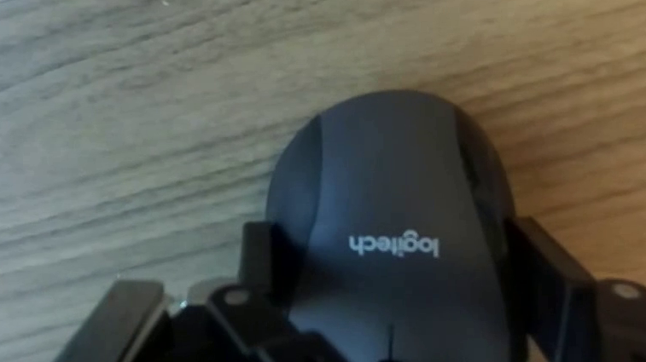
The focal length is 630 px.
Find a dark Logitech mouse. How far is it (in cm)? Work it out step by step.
Pixel: (390, 203)
Opposite edges: (280, 254), (503, 234)
Size in the image = sqrt((503 - 280)^2 + (254 - 234)^2) = 224 px
True size ≈ 5.0 cm
Depth = focal length * true size / size in the image = 630 * 5.0 / 224 = 14.1 cm
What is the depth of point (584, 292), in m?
0.128
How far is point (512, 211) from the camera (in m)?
0.163
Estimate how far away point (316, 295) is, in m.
0.139
